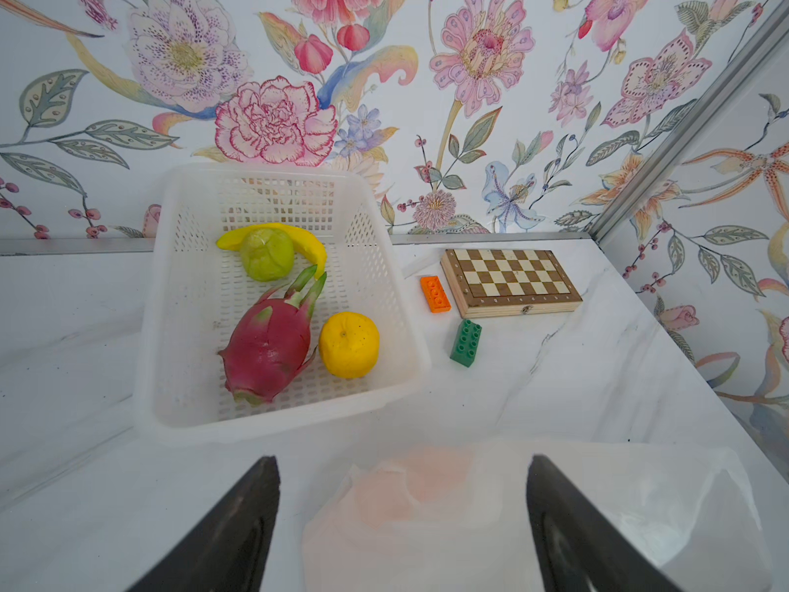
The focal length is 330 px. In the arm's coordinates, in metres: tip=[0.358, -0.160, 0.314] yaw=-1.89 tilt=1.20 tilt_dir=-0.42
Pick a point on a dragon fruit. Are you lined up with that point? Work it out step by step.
Dragon fruit: pixel (268, 348)
Where the gripper would land, going straight down: (322, 564)
Gap right in the image: about -0.084 m
Gap up in the image: about 0.159 m
Image right, in the arm's axes = (cos(yaw), sin(yaw)) = (cos(-1.89), sin(-1.89)) = (-0.314, -0.949)
Image up, in the arm's axes = (-sin(yaw), cos(yaw)) = (0.949, -0.314)
Move = gap right * image right + gap up * image up = -0.084 * (-0.314, -0.949) + 0.159 * (0.949, -0.314) = (0.177, 0.030) m
Goal = tip + move = (0.358, -0.160) + (0.177, 0.030) = (0.535, -0.130) m
Distance to move = sqrt(0.177^2 + 0.030^2) = 0.180 m
Lined up (within 0.02 m)? 0.180 >= 0.02, so no
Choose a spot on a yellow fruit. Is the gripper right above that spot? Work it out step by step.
Yellow fruit: pixel (349, 344)
Where the gripper would land, going straight down: (322, 564)
Gap right in the image: about -0.001 m
Gap up in the image: about 0.180 m
Image right, in the arm's axes = (cos(yaw), sin(yaw)) = (cos(-1.89), sin(-1.89)) = (-0.314, -0.949)
Image up, in the arm's axes = (-sin(yaw), cos(yaw)) = (0.949, -0.314)
Move = gap right * image right + gap up * image up = -0.001 * (-0.314, -0.949) + 0.180 * (0.949, -0.314) = (0.171, -0.056) m
Goal = tip + move = (0.358, -0.160) + (0.171, -0.056) = (0.529, -0.216) m
Distance to move = sqrt(0.171^2 + (-0.056)^2) = 0.180 m
Lined up (within 0.02 m)? 0.180 >= 0.02, so no
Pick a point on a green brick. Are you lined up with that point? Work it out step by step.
Green brick: pixel (466, 342)
Where the gripper would land, going straight down: (322, 564)
Gap right in the image: about 0.174 m
Gap up in the image: about 0.245 m
Image right, in the arm's axes = (cos(yaw), sin(yaw)) = (cos(-1.89), sin(-1.89)) = (-0.314, -0.949)
Image up, in the arm's axes = (-sin(yaw), cos(yaw)) = (0.949, -0.314)
Move = gap right * image right + gap up * image up = 0.174 * (-0.314, -0.949) + 0.245 * (0.949, -0.314) = (0.178, -0.242) m
Goal = tip + move = (0.358, -0.160) + (0.178, -0.242) = (0.536, -0.402) m
Distance to move = sqrt(0.178^2 + (-0.242)^2) = 0.300 m
Lined up (within 0.02 m)? 0.300 >= 0.02, so no
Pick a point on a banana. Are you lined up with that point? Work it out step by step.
Banana: pixel (308, 245)
Where the gripper would land, going straight down: (322, 564)
Gap right in the image: about -0.076 m
Gap up in the image: about 0.353 m
Image right, in the arm's axes = (cos(yaw), sin(yaw)) = (cos(-1.89), sin(-1.89)) = (-0.314, -0.949)
Image up, in the arm's axes = (-sin(yaw), cos(yaw)) = (0.949, -0.314)
Move = gap right * image right + gap up * image up = -0.076 * (-0.314, -0.949) + 0.353 * (0.949, -0.314) = (0.359, -0.039) m
Goal = tip + move = (0.358, -0.160) + (0.359, -0.039) = (0.717, -0.199) m
Distance to move = sqrt(0.359^2 + (-0.039)^2) = 0.361 m
Lined up (within 0.02 m)? 0.361 >= 0.02, so no
